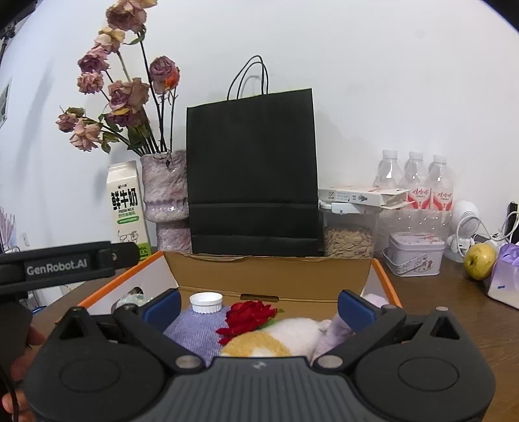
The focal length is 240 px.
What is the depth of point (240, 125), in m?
0.405
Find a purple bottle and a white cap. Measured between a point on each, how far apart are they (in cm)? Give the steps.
Purple bottle: pixel (198, 328), depth ≈ 24.7 cm
White cap: pixel (206, 303), depth ≈ 27.7 cm
Gap across the image ≈ 2.2 cm
Depth gap = 27.7 - 24.7 = 3.0 cm
Total distance = sqrt(gap across the image^2 + depth gap^2) = sqrt(2.2^2 + 3.0^2) = 3.7 cm
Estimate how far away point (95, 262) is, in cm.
11.0
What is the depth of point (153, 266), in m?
0.346
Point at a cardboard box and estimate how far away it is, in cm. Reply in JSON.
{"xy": [269, 272], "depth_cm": 34.1}
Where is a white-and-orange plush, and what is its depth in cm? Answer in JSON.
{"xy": [276, 338], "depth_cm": 19.5}
